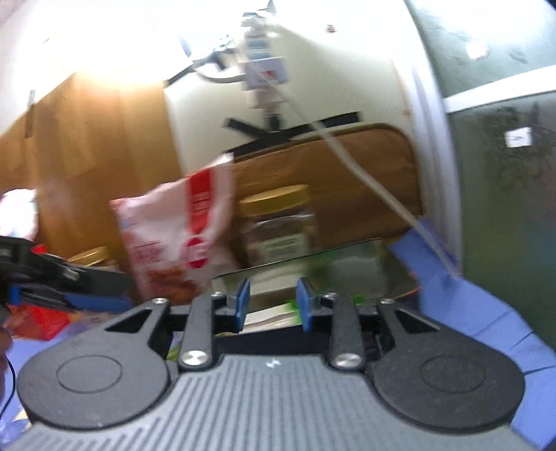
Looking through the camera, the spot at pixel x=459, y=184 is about 12.7 inches away.
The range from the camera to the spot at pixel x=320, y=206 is 15.6 inches.
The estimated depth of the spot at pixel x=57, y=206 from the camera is 16.9 inches.
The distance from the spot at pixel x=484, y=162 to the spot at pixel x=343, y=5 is 15.1 inches.
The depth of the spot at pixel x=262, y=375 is 2.0 inches.
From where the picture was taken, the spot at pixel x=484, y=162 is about 9.9 inches away.
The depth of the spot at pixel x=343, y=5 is 13.9 inches.
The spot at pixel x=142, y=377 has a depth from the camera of 1.8 inches.
